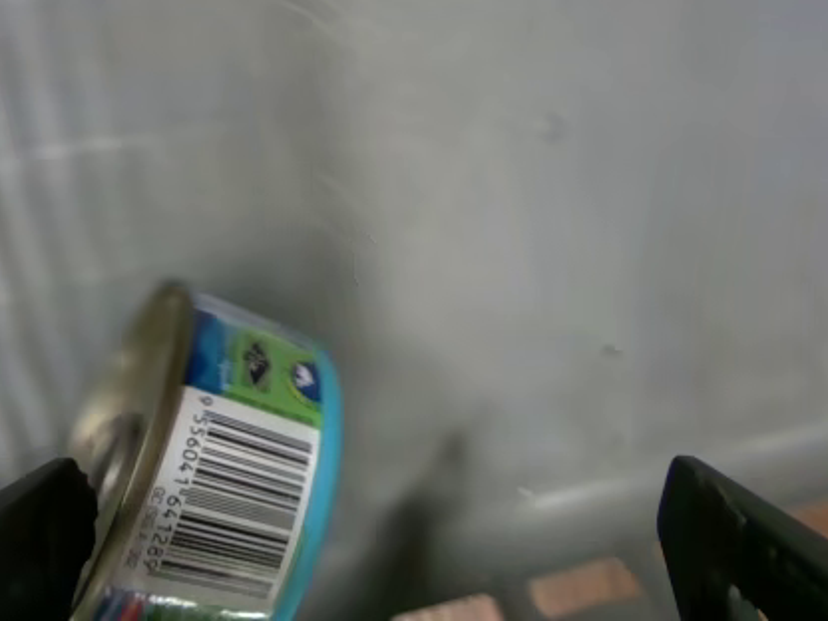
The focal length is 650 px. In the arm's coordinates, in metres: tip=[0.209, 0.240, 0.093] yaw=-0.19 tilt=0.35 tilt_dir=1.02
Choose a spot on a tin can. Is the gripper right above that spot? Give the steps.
Tin can: pixel (213, 554)
Spot straight below the gripper: (335, 351)
Offset right in the picture ≈ -0.022 m
Offset up in the picture ≈ -0.010 m
Picture right, in the arm's axes = (cos(yaw), sin(yaw)) = (cos(-0.19), sin(-0.19)) = (0.982, -0.189)
Picture up, in the arm's axes = (-sin(yaw), cos(yaw)) = (0.189, 0.982)
Move = offset right × picture right + offset up × picture up = -0.022 × (0.982, -0.189) + (-0.010) × (0.189, 0.982) = (-0.023, -0.006) m
New position = tip + move = (0.209, 0.240) + (-0.023, -0.006) = (0.186, 0.234) m
Distance to move = √((-0.023)² + (-0.006)²) = 0.024 m
Lined up (within 0.02 m)? 0.024 ≥ 0.02, so no
